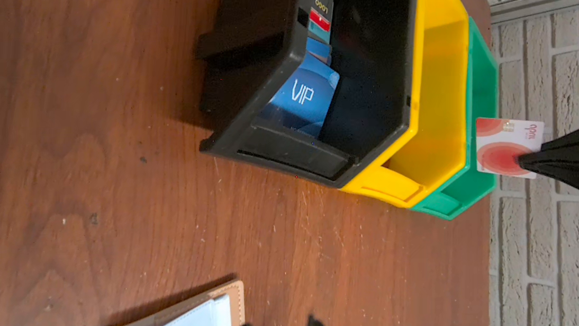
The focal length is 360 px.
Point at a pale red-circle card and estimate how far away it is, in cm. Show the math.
Pixel: (505, 141)
Opposite edges: (506, 175), (510, 120)
Span in the image = √((510 - 506)² + (175 - 120)²) = 55 px
Physical span ≈ 5.7 cm
Distance from the camera = focal length · physical span / span in the image = 360 · 5.7 / 55 = 37.3 cm
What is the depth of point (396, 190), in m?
0.31
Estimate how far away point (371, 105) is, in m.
0.25
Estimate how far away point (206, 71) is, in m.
0.21
